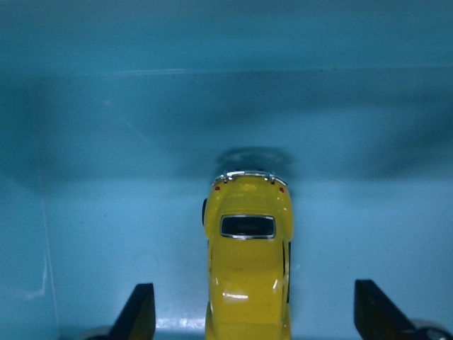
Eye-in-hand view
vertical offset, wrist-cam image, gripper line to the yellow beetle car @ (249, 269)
1.0 centimeters up
